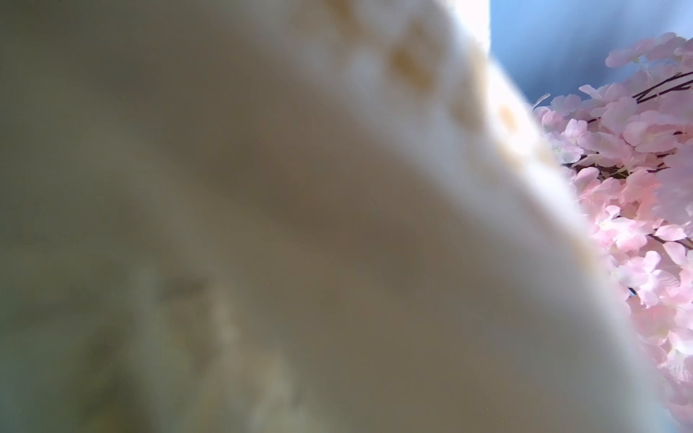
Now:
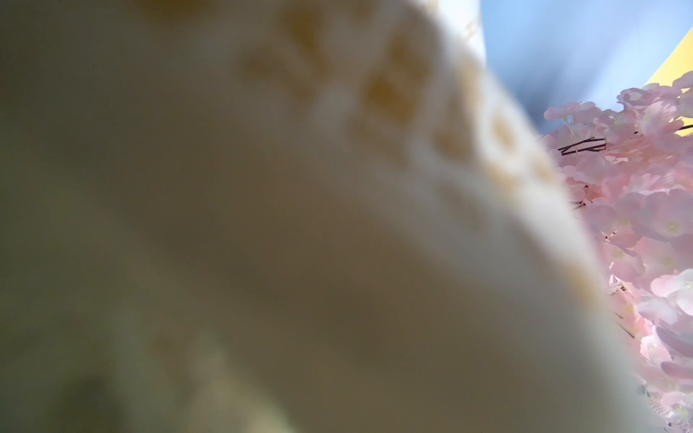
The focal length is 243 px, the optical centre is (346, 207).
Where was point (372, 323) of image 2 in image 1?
[400, 248]
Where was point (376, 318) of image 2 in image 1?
[404, 244]
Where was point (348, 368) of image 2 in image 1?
[378, 288]
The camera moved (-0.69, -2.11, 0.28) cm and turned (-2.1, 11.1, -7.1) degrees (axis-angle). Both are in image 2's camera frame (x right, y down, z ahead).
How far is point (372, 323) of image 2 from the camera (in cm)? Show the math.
Match in image 1: (400, 248)
Lens distortion: small, but non-square pixels can throw off triangulation
Depth by eye ≈ 6.8 cm
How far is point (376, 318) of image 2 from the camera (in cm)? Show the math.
Match in image 1: (404, 244)
Lens distortion: small, but non-square pixels can throw off triangulation
Depth by eye ≈ 6.9 cm
